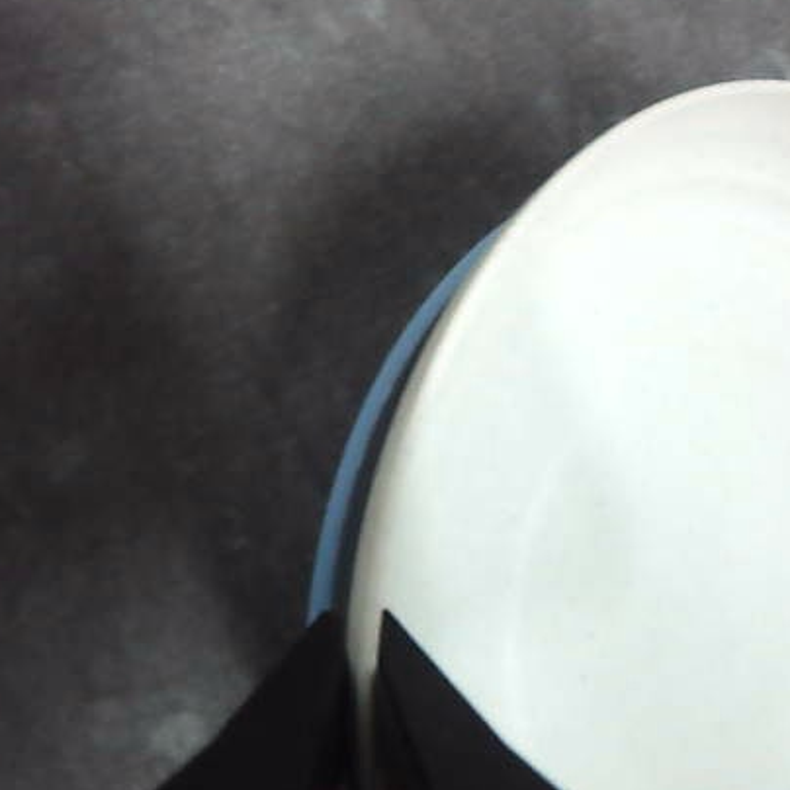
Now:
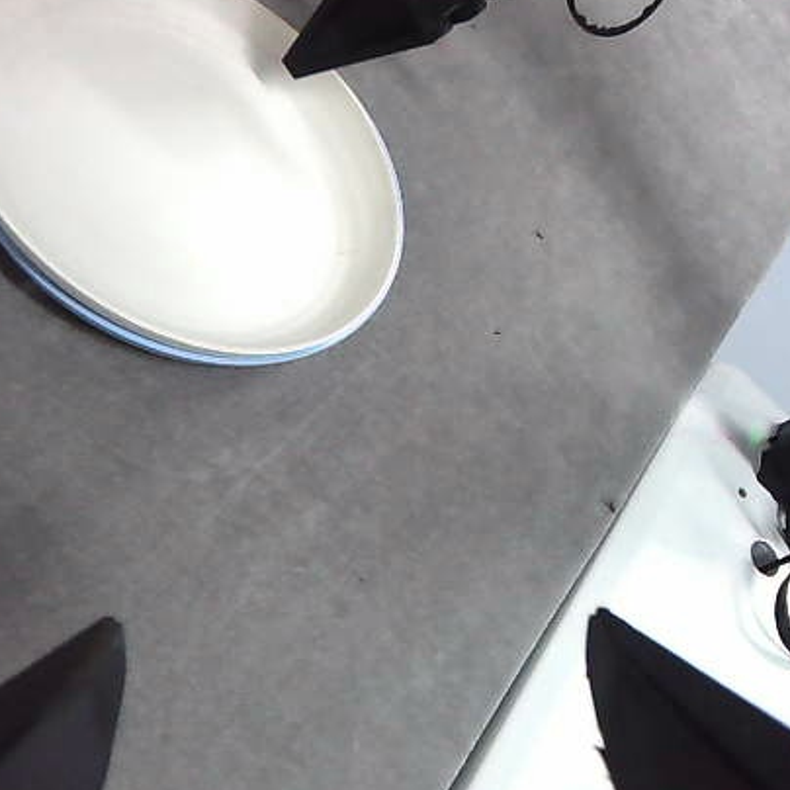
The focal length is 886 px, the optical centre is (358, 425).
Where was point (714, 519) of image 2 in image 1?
out of view
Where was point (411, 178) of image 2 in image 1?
out of view
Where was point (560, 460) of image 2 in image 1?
out of view
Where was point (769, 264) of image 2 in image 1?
out of view
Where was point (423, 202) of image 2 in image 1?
out of view
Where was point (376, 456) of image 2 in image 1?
out of view
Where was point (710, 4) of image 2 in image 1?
out of view
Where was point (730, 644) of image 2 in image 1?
out of view
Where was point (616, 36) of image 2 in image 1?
out of view
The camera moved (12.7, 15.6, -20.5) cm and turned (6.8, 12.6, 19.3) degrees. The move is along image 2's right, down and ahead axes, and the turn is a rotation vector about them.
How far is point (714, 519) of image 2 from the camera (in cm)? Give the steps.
In image 1: out of view, so can't triangulate
Estimated depth ≈ 48.3 cm
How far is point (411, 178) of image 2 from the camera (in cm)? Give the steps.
In image 1: out of view, so can't triangulate
Estimated depth ≈ 48.1 cm
